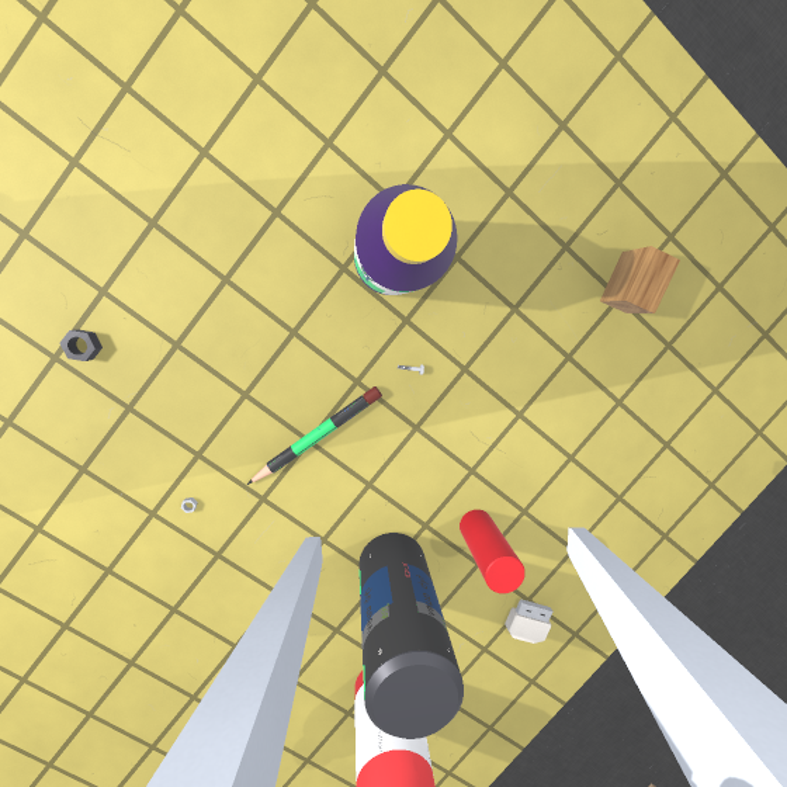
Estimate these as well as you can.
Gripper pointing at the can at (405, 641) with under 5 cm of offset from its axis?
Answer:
No.
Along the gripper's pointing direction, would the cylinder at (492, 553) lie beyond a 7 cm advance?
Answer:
Yes.
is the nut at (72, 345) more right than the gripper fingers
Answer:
No.
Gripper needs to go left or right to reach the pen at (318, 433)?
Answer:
left
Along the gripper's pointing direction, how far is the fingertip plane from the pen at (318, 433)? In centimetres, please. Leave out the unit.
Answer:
20.6
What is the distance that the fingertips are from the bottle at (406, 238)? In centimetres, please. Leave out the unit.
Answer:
13.4
